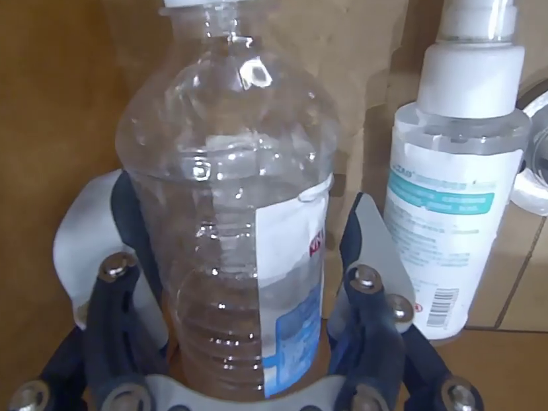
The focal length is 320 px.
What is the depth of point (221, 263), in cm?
9.1
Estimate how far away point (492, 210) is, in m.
0.095
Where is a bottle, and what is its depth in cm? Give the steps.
Location: (461, 142)
Opposite edges: (397, 112), (522, 155)
Size in the image = sqrt((522 - 397)^2 + (155 - 112)^2) = 132 px
Physical size ≈ 3.7 cm
Depth = focal length * physical size / size in the image = 320 * 3.7 / 132 = 9.0 cm
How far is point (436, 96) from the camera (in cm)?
9.2
